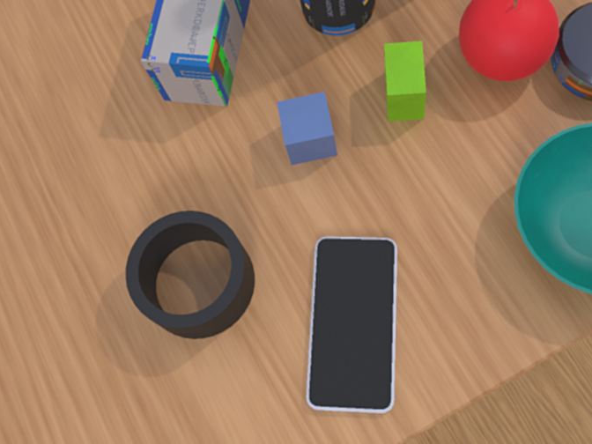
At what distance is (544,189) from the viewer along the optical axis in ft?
2.038

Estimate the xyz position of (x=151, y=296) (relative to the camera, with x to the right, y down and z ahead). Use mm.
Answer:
(-120, 62, 628)

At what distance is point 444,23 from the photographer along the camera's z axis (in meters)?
0.700

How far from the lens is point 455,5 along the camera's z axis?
27.75 inches

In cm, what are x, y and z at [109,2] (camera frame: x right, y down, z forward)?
(-18.6, -22.0, 75.6)

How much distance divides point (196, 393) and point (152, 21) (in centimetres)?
31.9

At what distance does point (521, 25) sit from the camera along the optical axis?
60.5cm

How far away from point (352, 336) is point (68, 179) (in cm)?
30.1

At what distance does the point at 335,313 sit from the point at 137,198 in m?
0.209

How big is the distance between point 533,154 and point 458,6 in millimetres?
185

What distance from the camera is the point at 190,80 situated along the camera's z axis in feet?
2.174

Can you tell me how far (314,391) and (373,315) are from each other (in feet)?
0.252

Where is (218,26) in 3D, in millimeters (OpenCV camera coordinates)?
(-67, -167, 645)

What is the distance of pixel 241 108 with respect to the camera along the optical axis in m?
0.698

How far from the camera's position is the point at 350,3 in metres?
0.661

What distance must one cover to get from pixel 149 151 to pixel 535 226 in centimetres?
34.7

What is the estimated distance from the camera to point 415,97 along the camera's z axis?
63.3 centimetres

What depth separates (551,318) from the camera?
0.600 metres
